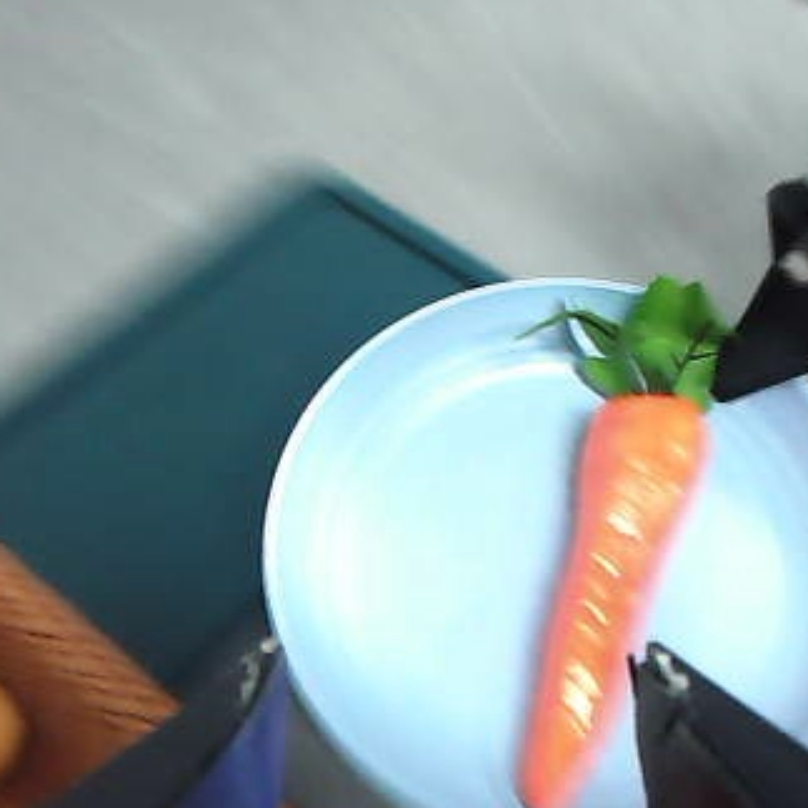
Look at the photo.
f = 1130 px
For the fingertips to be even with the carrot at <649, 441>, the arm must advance 0.235 m.
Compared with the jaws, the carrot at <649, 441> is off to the right.
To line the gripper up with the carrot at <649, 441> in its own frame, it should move 0.061 m right and 0.054 m down.
